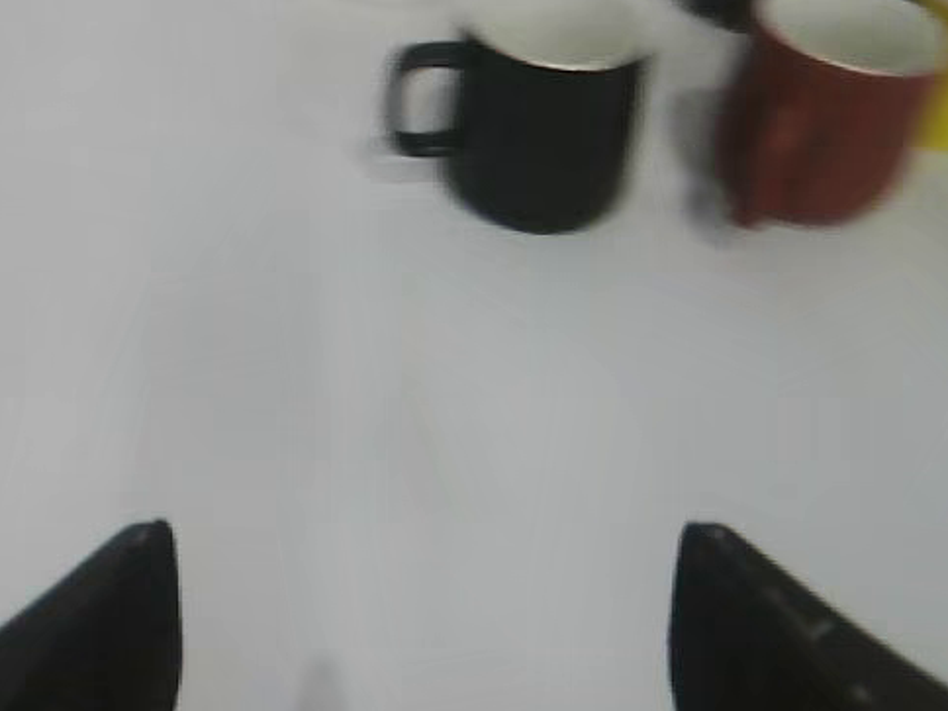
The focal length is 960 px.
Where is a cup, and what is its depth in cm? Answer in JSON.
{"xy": [555, 38], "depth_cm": 43.7}
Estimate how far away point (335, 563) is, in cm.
32.1
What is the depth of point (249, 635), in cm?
30.2
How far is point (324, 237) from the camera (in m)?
0.428
